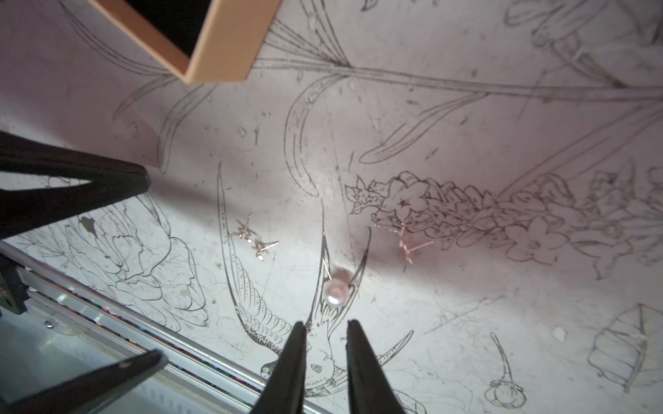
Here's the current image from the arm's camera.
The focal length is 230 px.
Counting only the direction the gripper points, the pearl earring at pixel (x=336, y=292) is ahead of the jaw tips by 1.2 in.
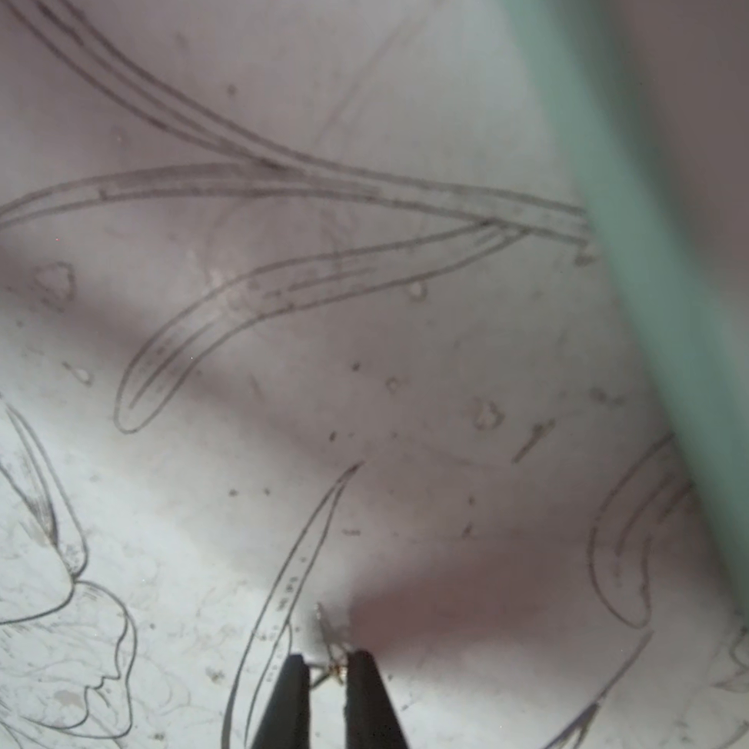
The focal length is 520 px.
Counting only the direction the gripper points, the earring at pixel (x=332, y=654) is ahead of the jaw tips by 0.3 in.
